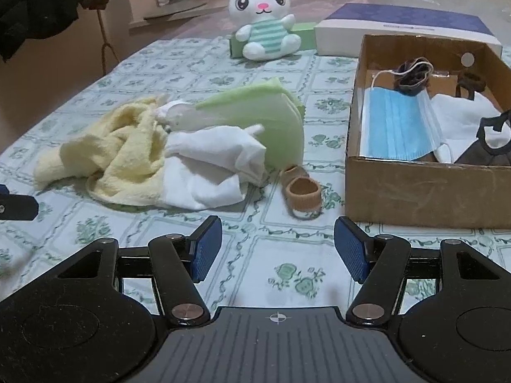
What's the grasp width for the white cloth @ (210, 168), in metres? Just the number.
0.074
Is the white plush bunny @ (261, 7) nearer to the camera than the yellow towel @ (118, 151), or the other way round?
yellow towel
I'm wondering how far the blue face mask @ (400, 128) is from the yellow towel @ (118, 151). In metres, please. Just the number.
0.322
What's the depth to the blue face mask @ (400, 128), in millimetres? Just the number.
342
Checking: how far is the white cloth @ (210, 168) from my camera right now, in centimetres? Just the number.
28.4
